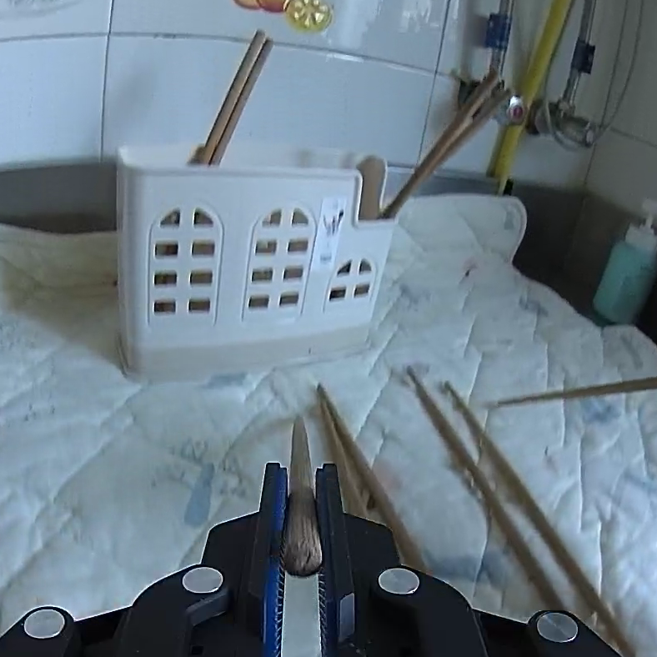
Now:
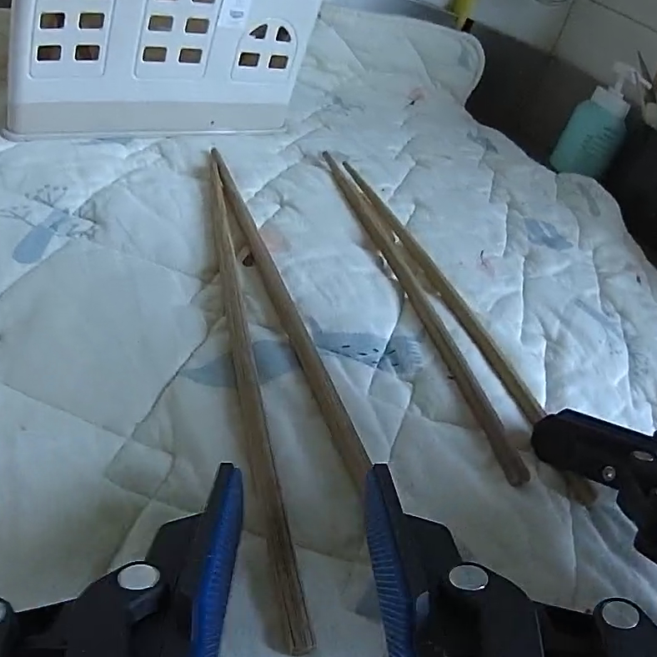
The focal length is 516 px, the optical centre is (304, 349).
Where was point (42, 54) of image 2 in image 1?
[158, 308]
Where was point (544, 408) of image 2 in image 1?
[600, 589]
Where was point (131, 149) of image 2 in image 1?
[247, 389]
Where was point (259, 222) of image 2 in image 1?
[371, 460]
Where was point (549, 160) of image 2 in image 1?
[592, 305]
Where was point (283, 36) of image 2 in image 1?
[365, 267]
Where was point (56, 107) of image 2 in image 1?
[174, 351]
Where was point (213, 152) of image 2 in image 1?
[319, 389]
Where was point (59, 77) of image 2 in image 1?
[175, 327]
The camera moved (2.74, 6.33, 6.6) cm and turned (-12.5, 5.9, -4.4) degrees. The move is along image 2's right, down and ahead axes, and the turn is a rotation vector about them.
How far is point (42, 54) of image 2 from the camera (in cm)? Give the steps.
Same point in image 1: (158, 308)
Lens distortion: too large to triangulate
Depth by eye ≈ 22.2 cm
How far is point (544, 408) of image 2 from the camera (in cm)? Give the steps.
Same point in image 1: (600, 589)
Lens distortion: too large to triangulate
Depth by eye ≈ 20.3 cm
